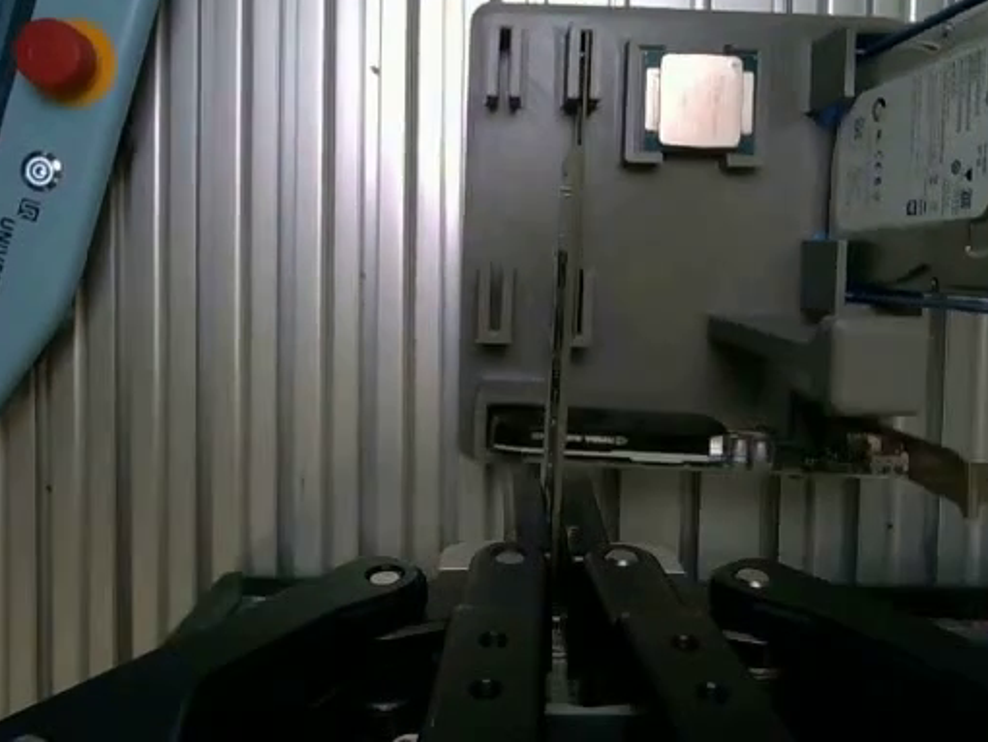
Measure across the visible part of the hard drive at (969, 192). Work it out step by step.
Actual span ≈ 9.9 cm
Opposite edges: (967, 297), (973, 10)
Apparent span = √((973 - 967)² + (297 - 10)²) = 287 px
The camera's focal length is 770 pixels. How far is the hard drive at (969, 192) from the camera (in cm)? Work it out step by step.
Distance from the camera = focal length × actual span / apparent span = 770 × 9.9 / 287 = 26.6 cm
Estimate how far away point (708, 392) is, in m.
0.363
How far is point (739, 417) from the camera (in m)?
0.364
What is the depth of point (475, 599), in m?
0.098
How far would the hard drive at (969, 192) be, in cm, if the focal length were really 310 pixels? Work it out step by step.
Distance from the camera = focal length × actual span / apparent span = 310 × 9.9 / 287 = 10.7 cm
